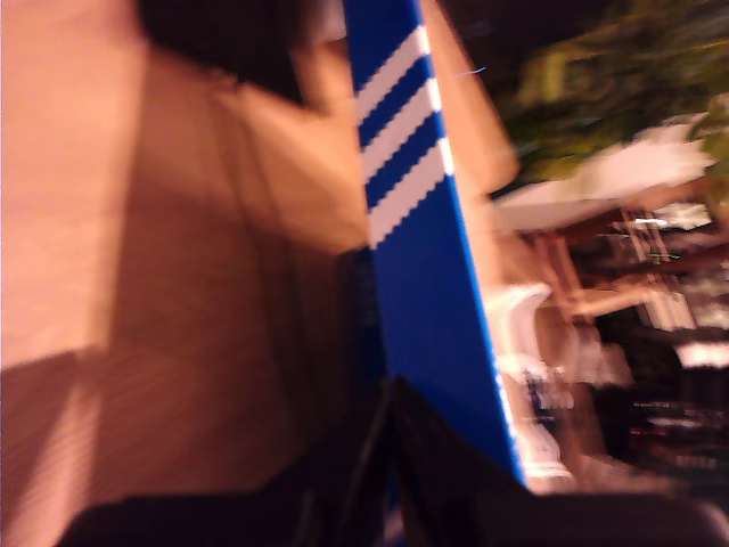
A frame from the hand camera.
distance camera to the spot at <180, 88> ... 30.4 cm
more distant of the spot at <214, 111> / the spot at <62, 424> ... The spot at <214, 111>
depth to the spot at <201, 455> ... 23.8 cm
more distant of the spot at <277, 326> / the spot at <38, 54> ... The spot at <277, 326>
